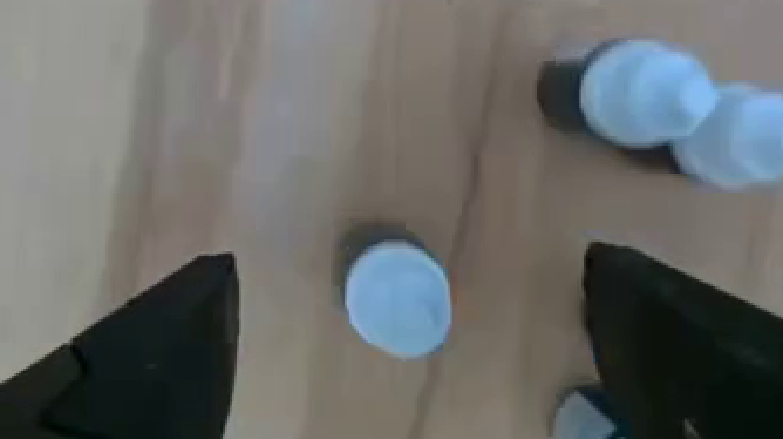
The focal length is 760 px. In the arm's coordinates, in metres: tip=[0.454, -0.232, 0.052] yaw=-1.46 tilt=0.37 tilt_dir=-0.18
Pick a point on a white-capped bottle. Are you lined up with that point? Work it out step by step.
White-capped bottle: at (760, 137)
Where the gripper would land: (384, 249)
Gap right in the picture ~ 0.057 m
Gap up in the picture ~ 0.019 m
Picture right, in the arm's axes = (cos(yaw), sin(yaw)) = (cos(-1.46), sin(-1.46)) = (0.111, -0.994)
Picture up, in the arm's axes = (-sin(yaw), cos(yaw)) = (0.994, 0.111)
Move = gap right * picture right + gap up * picture up = 0.057 * (0.111, -0.994) + 0.019 * (0.994, 0.111) = (0.025, -0.055) m
Target = tip + move = (0.454, -0.232) + (0.025, -0.055) = (0.479, -0.287) m
Distance to move = sqrt(0.025**2 + (-0.055)**2) = 0.060 m
Lined up (within 0.02 m)? 0.060 >= 0.02, so no
